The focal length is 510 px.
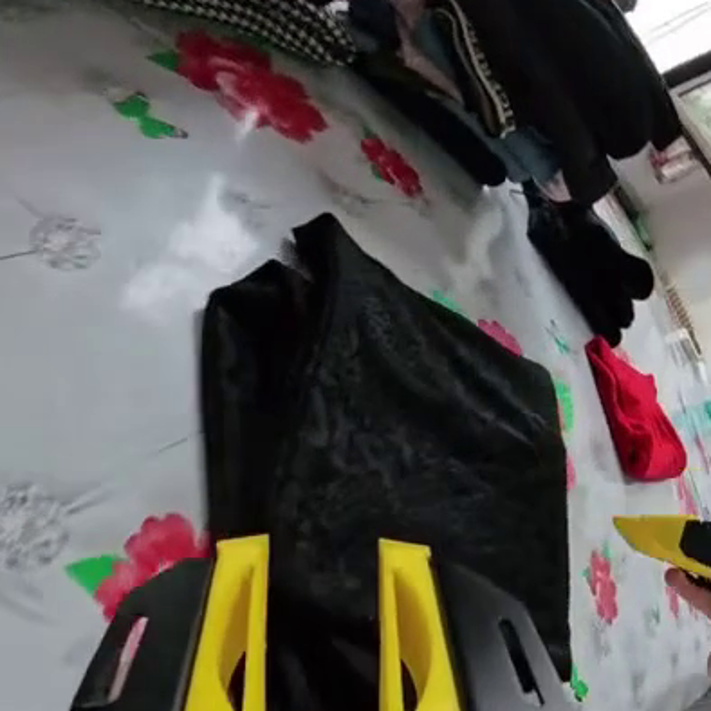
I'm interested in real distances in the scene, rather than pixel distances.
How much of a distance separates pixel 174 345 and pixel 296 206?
159 millimetres

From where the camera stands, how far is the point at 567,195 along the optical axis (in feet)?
2.038

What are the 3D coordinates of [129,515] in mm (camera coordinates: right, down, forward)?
(-88, 57, 178)

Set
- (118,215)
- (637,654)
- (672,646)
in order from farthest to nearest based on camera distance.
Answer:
(672,646) → (637,654) → (118,215)

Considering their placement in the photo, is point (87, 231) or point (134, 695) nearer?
point (134, 695)

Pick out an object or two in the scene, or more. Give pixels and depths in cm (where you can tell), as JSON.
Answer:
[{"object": "black long sleeve", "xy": [405, 423]}, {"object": "red garment", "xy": [637, 412], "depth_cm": 62.3}]

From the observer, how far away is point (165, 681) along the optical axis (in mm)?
66

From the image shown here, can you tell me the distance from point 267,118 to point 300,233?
0.132 m

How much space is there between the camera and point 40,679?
0.123 meters

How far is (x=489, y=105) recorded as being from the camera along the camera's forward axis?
48.0 centimetres

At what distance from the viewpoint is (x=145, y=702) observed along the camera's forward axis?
0.203 ft

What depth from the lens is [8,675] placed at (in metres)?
0.117

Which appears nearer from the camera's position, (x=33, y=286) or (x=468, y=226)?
(x=33, y=286)

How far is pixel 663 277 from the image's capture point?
1.882m

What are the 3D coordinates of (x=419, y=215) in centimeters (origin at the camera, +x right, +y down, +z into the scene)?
(5.8, -13.2, 48.1)

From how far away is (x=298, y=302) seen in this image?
0.929ft

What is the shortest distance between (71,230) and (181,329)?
0.073 metres

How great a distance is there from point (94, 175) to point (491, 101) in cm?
37.2
